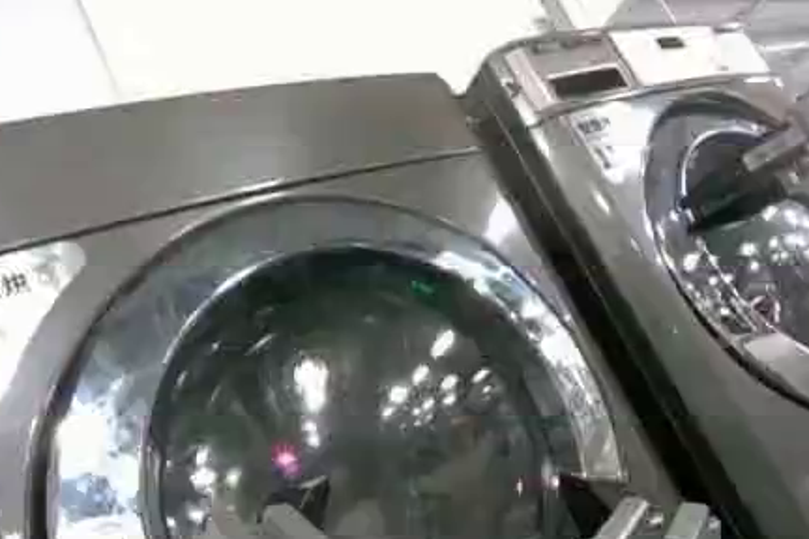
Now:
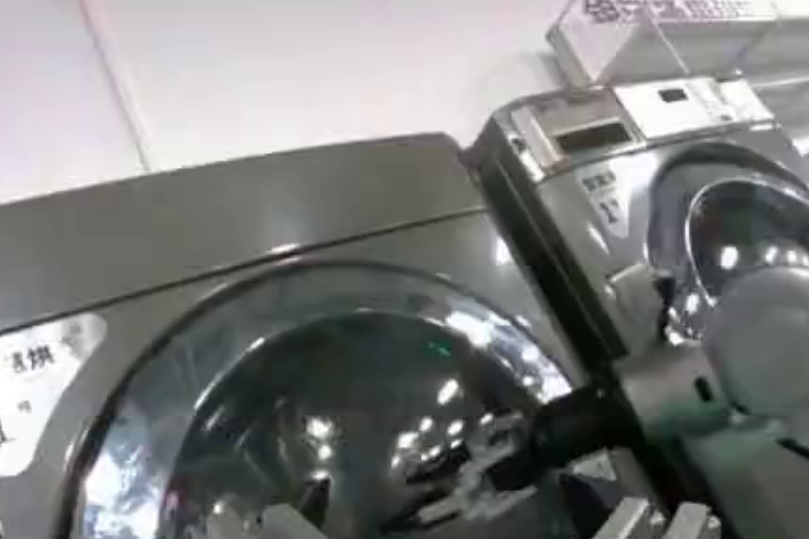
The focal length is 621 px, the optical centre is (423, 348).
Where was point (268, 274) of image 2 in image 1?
[254, 208]
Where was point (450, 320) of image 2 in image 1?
[445, 262]
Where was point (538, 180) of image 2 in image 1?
[532, 124]
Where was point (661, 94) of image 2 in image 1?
[659, 41]
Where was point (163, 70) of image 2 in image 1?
[147, 23]
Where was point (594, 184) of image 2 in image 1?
[589, 128]
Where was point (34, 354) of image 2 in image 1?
[9, 282]
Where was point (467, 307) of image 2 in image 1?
[461, 250]
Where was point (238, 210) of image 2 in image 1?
[223, 143]
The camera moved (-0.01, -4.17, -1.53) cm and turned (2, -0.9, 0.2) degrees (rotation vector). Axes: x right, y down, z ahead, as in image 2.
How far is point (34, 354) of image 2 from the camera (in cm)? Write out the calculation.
Same point in image 1: (9, 282)
Lens distortion: small
Corrected for the turn = (9, 282) rotated by (-2, 0.9, -0.2) degrees = (24, 306)
Shift in y = 306 - 354 = -48 px
Pixels from centre = 306 - 348 = -42 px
Depth = (focal length × move down - pixels from centre × move ahead) / shift = (621 × (-4.17) - (-42) × (-1.53)) / (-48) = (-2589.57 - 64.26) / (-48) = -2653.83 / (-48) = 55.3 cm
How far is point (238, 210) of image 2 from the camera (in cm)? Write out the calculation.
Same point in image 1: (223, 143)
Lens distortion: small
Corrected for the turn = (223, 143) rotated by (-2, 0.9, -0.2) degrees = (235, 168)
Shift in y = 168 - 210 = -42 px
Pixels from centre = 168 - 348 = -180 px
Depth = (focal length × move down - pixels from centre × move ahead) / shift = (621 × (-4.17) - (-180) × (-1.53)) / (-42) = (-2589.57 - 275.4) / (-42) = -2864.97 / (-42) = 68.2 cm
